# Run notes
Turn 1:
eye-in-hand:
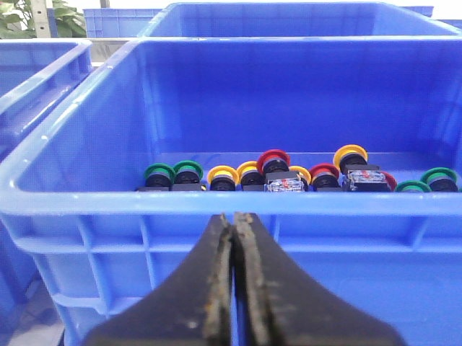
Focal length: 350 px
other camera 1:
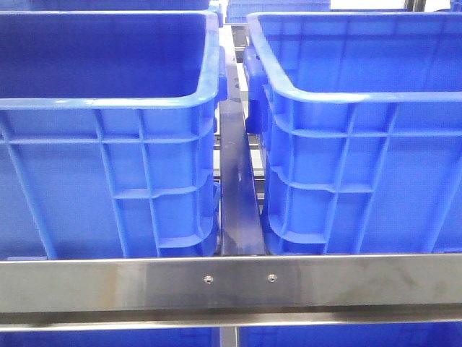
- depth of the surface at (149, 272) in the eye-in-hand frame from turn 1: 7 inches.
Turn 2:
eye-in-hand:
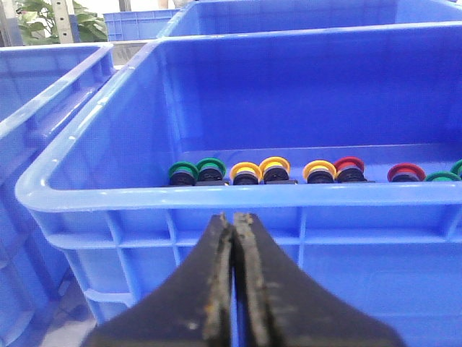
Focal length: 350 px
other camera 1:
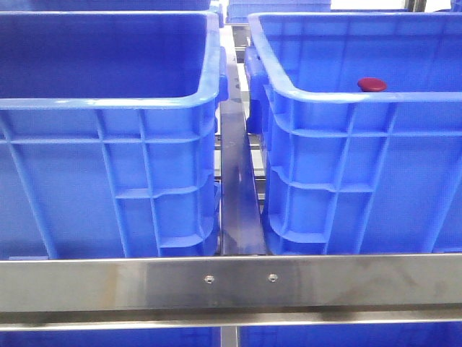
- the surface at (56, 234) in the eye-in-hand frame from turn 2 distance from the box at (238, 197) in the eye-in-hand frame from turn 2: 4 inches.
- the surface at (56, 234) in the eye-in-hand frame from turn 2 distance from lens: 7 inches.
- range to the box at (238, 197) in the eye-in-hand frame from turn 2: 7 inches.
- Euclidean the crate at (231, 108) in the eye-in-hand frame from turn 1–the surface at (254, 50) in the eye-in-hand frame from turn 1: 3 inches.
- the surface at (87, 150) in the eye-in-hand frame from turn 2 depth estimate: 9 inches.
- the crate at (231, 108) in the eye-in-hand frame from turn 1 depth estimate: 18 inches.
